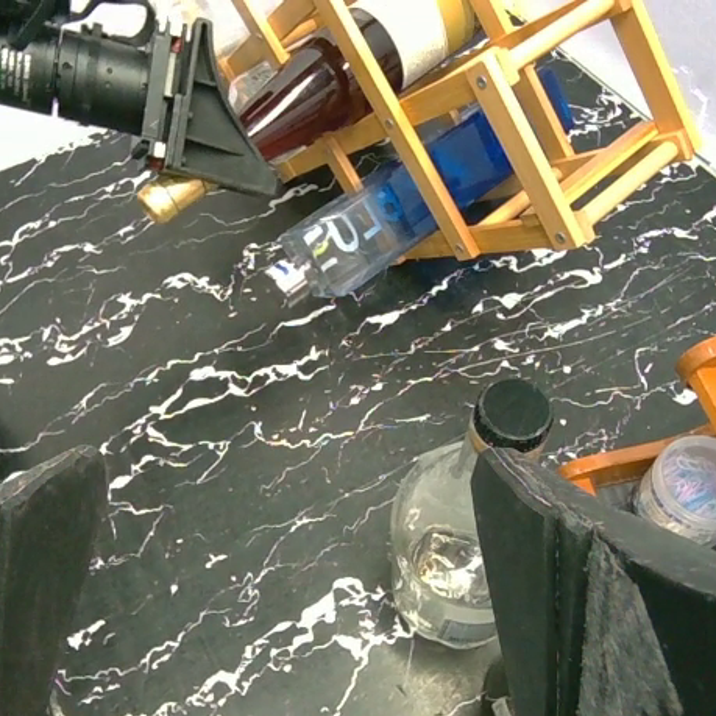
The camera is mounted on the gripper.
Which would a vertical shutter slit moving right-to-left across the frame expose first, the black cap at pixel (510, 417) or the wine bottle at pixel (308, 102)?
the black cap
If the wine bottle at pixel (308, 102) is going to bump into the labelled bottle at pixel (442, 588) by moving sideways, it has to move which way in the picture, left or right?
right
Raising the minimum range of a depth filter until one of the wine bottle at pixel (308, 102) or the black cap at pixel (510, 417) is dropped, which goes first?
the black cap
